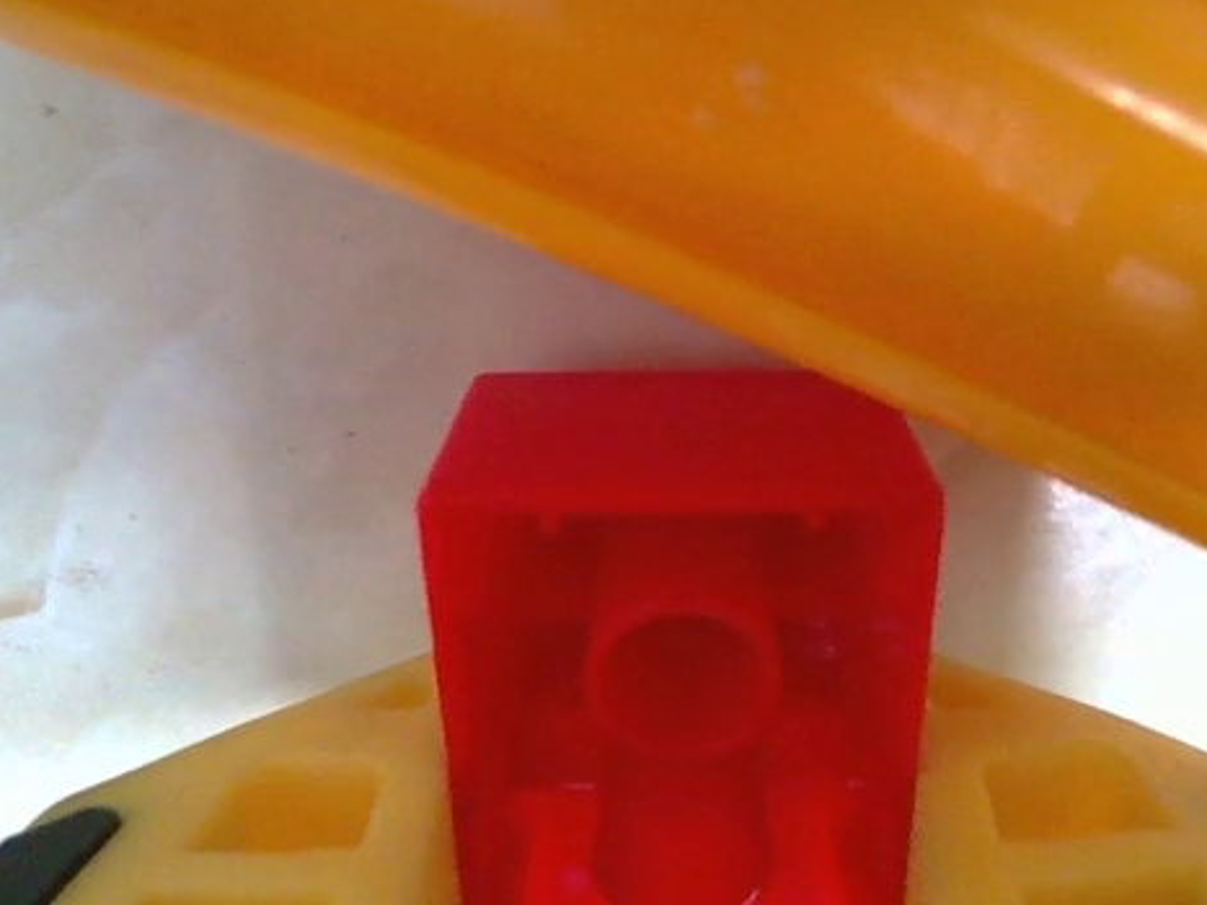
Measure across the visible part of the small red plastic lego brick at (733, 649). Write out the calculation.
Physical size ~ 3.3 cm
Edges: (438, 649), (929, 649)
Apparent size = 929 - 438 = 491 px
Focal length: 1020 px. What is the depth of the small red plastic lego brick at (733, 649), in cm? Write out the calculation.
Distance from the camera = focal length * physical size / apparent size = 1020 * 3.3 / 491 = 6.9 cm
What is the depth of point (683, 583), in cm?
6.6
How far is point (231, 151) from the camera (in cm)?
7.9
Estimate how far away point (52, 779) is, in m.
0.102
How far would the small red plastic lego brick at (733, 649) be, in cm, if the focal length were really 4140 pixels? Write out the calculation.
Distance from the camera = focal length * physical size / apparent size = 4140 * 3.3 / 491 = 27.8 cm
